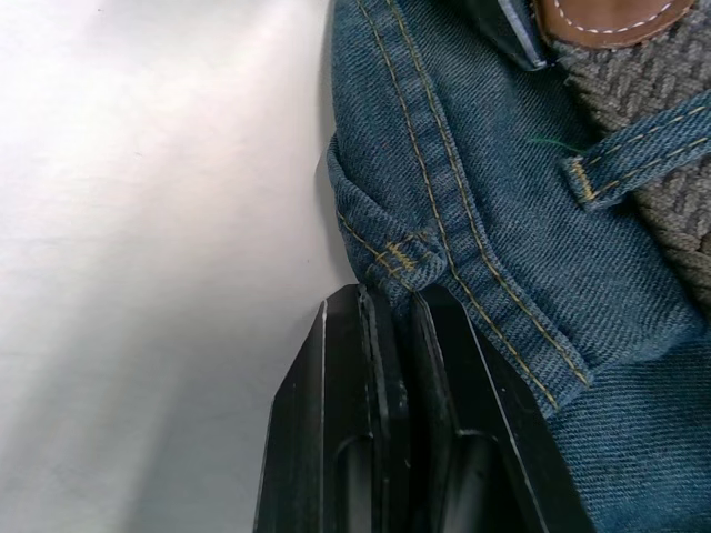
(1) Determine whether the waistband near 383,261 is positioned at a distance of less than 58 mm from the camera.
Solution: no
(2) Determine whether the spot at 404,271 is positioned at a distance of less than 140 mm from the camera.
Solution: yes
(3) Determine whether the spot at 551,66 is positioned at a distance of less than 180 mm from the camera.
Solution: yes
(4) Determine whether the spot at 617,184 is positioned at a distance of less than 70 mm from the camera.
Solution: no
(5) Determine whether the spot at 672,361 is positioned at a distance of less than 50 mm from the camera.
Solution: no
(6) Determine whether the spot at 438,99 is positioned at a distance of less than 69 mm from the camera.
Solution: no
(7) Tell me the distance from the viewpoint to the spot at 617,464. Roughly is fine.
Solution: approximately 86 mm
